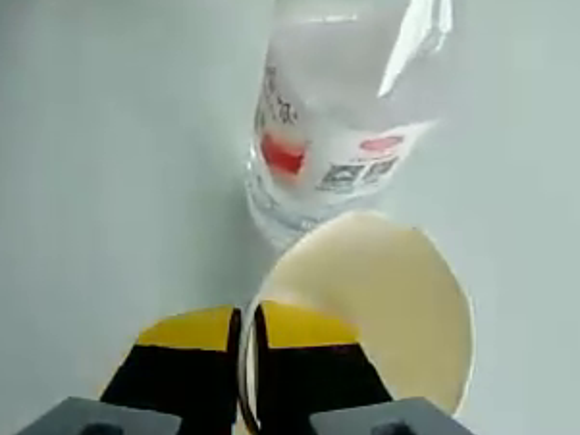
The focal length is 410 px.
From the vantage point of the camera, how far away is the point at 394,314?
11.4 centimetres

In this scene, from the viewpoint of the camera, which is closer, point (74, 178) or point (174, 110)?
point (74, 178)

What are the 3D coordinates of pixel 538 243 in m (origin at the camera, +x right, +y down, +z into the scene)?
(0.160, 0.026, 0.229)

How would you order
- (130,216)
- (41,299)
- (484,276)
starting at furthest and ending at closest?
(484,276), (130,216), (41,299)

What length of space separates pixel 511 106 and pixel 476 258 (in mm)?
137

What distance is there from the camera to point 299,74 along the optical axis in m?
0.101

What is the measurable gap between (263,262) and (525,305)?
0.513 ft

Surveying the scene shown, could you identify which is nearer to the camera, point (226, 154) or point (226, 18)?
point (226, 154)

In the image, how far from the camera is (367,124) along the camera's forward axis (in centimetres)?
10.2

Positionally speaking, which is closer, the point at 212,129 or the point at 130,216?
the point at 130,216

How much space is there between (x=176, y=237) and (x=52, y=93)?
0.399 ft

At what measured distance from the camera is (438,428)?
0.187ft

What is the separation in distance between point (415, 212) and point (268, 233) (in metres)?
0.085

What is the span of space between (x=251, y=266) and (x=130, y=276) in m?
0.057

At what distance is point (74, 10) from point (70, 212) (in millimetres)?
165

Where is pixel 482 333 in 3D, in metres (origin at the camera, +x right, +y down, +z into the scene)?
(0.105, 0.068, 0.200)

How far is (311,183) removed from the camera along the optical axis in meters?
0.130

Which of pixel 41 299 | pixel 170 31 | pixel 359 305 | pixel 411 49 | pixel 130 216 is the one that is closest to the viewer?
pixel 411 49

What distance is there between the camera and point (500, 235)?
226mm

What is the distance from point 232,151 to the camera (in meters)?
0.216

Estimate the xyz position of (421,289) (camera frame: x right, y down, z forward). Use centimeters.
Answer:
(3.8, 2.2, 11.4)

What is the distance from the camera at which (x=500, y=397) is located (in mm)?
186

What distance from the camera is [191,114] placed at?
221 mm
